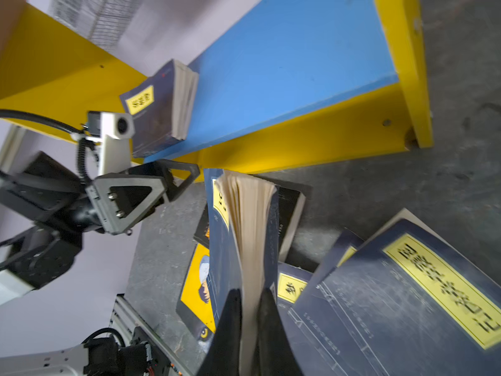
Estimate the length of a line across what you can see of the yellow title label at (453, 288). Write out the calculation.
True size ~ 2.9 cm
Opposite edges: (440, 304), (464, 277)
Size in the image = sqrt((464 - 440)**2 + (304 - 277)**2) = 36 px
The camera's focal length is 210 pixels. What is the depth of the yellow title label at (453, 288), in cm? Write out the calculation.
Distance = focal length * true size / size in the image = 210 * 2.9 / 36 = 16.9 cm
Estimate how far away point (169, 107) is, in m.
0.364
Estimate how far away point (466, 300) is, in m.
0.175
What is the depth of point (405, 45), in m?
0.133
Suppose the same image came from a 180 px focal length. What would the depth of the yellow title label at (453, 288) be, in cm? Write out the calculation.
Distance = focal length * true size / size in the image = 180 * 2.9 / 36 = 14.5 cm
